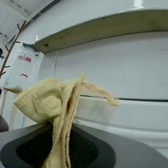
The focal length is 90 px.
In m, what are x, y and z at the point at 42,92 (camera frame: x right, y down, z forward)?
(-0.048, 0.011, 0.095)

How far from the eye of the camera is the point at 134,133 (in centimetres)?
8.8

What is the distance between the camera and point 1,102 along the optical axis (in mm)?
704

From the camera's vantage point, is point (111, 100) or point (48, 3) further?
point (48, 3)

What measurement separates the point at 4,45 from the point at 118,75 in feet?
14.626

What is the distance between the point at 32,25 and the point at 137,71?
2618 millimetres

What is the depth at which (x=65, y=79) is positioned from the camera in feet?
0.464

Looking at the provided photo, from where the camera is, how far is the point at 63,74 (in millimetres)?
147

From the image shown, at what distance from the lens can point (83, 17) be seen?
11.1 cm

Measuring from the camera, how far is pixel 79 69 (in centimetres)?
13.6

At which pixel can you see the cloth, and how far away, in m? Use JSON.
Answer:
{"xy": [53, 119], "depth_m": 0.094}

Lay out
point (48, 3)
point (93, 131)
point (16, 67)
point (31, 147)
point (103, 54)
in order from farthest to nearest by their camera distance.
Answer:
1. point (48, 3)
2. point (16, 67)
3. point (103, 54)
4. point (93, 131)
5. point (31, 147)

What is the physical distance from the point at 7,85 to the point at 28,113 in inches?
39.34

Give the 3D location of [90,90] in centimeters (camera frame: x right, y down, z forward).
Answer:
(0.9, 0.9, 11.8)

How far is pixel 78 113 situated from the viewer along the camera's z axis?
11.8 centimetres

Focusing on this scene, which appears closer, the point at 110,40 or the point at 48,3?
the point at 110,40

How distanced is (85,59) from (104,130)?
0.104 m

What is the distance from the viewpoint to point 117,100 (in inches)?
4.11
